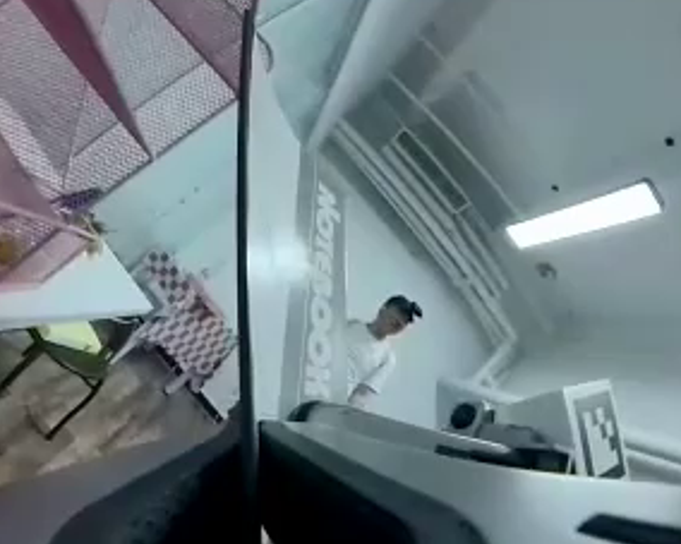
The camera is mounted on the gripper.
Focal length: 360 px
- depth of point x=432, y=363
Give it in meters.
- 3.785m.
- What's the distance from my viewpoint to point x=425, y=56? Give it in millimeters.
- 2793mm.
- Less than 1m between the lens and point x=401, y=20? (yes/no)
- No.
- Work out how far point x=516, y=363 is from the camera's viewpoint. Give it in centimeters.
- 374.4cm.
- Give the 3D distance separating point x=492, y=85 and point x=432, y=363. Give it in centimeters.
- 262.7cm.
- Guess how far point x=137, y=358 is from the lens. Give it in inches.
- 94.5in.
